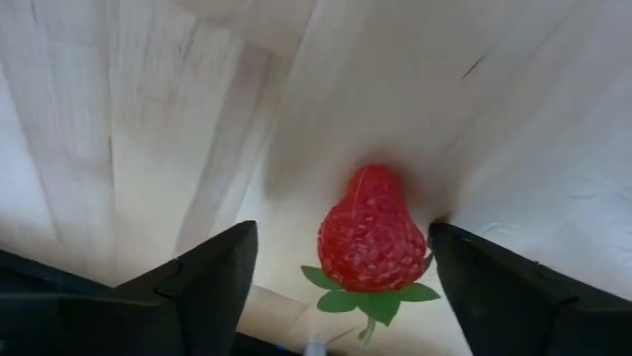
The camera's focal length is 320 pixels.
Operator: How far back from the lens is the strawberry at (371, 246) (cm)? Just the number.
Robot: 8.8
